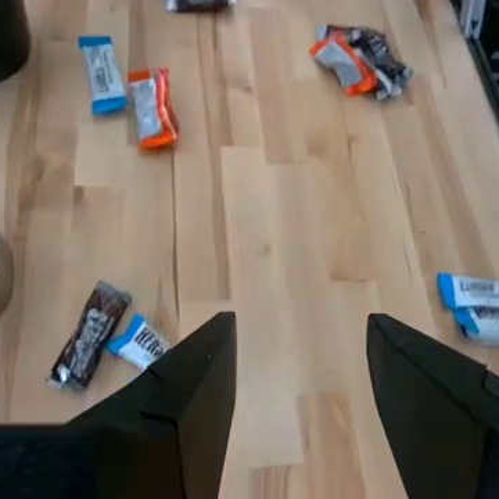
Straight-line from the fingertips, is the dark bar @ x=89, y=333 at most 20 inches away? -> Yes
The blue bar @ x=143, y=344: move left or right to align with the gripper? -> Right
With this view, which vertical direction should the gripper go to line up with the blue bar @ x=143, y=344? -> Down
